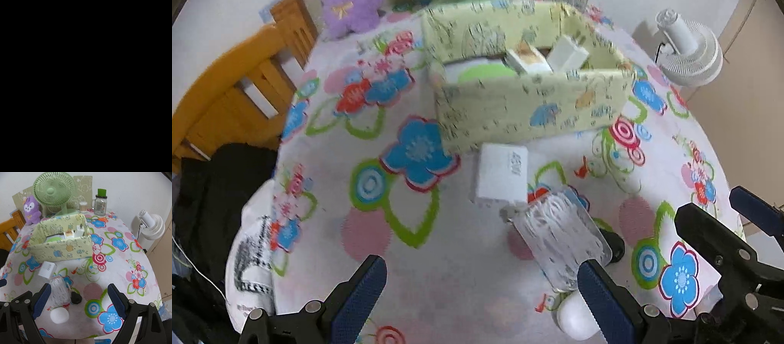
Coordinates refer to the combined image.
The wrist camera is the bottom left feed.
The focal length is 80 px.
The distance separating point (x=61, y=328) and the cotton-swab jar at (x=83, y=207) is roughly 625 mm.
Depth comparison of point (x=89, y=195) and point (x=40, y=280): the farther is point (x=89, y=195).
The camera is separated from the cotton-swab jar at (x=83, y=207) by 470 mm.
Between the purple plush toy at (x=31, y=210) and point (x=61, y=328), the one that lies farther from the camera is the purple plush toy at (x=31, y=210).
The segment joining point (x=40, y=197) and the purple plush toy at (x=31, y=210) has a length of 167 mm.
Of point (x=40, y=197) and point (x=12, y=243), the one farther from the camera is point (x=12, y=243).
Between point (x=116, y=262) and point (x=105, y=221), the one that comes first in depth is point (x=116, y=262).
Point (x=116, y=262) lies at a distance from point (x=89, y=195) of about 509 mm.
